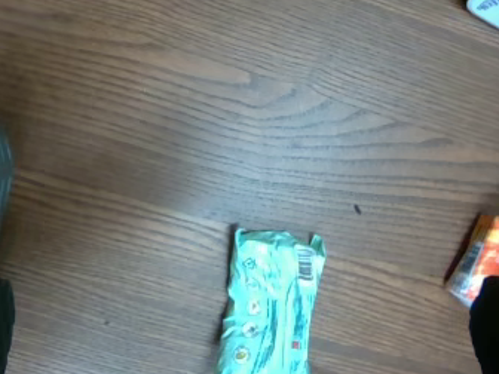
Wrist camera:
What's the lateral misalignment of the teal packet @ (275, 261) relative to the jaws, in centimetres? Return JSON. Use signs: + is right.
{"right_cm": 3.0}

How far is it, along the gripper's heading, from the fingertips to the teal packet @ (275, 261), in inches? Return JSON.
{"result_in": 8.5}

